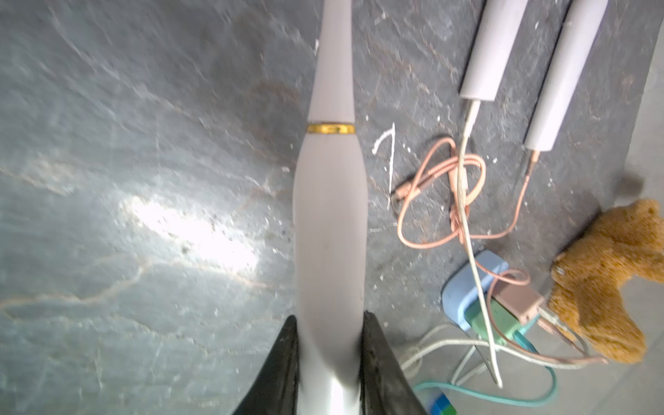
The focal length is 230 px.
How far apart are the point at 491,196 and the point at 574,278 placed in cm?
40.4

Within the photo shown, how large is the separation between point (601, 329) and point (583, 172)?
0.863 feet

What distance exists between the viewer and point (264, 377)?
66 millimetres

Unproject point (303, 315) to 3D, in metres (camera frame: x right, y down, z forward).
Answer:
(-0.009, 0.034, 0.073)

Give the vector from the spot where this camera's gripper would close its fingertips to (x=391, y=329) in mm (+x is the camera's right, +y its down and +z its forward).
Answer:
(77, 108, 205)

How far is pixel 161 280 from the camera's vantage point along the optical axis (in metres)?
0.14

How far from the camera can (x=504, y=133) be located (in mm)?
240

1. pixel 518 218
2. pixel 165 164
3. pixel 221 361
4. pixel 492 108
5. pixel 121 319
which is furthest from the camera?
pixel 518 218

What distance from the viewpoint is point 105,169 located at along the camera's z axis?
10.9 centimetres

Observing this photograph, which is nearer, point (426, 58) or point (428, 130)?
point (426, 58)

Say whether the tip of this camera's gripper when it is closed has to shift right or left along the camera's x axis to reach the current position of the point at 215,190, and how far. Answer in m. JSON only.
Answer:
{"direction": "left", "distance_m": 0.067}

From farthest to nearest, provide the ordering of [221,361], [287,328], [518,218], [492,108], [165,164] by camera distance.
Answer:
1. [518,218]
2. [492,108]
3. [221,361]
4. [165,164]
5. [287,328]

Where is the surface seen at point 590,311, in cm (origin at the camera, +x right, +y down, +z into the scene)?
(48.4, 19.8, 43.3)

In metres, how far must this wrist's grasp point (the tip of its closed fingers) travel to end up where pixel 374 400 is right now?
0.03

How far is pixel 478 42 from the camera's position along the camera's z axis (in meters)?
0.17

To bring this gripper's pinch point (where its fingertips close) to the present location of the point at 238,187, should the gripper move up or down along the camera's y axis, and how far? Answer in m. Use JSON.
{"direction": "up", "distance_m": 0.057}

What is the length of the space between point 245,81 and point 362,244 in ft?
0.33

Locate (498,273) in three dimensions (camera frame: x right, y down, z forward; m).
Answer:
(0.216, 0.091, 0.300)

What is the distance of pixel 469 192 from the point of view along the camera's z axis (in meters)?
0.24

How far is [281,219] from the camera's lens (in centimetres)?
16.2

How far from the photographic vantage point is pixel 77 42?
9.0 cm

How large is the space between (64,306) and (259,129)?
0.449 ft

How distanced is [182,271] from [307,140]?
0.13 meters

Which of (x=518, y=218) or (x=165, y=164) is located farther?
(x=518, y=218)

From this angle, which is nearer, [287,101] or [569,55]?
[287,101]

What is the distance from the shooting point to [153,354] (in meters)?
0.16

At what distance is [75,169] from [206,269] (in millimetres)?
80
